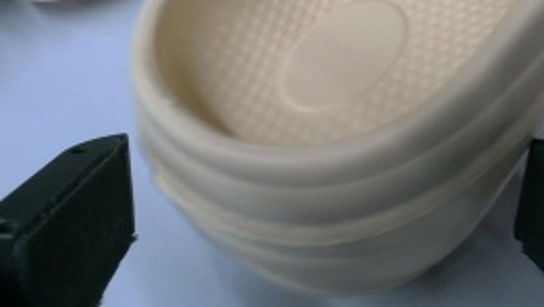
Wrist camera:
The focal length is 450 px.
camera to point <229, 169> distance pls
about 3.2 inches
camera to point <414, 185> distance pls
about 3.2 inches
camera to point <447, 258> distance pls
about 4.9 inches
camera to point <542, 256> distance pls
about 3.3 inches
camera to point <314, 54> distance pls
about 5.0 inches
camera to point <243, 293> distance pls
about 5.2 inches
